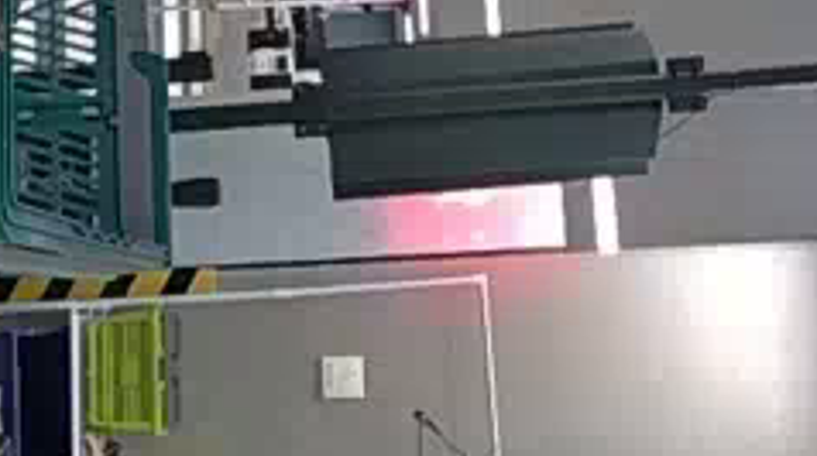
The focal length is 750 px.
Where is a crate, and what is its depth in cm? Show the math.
Pixel: (128, 372)
Edges: (128, 313), (128, 433)
Apparent size = 433 − 313 = 120 px
Physical size ≈ 31.5 cm
Depth = focal length × physical size / apparent size = 750 × 31.5 / 120 = 196.9 cm
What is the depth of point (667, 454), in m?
2.135
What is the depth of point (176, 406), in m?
2.251
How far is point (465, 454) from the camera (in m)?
2.018
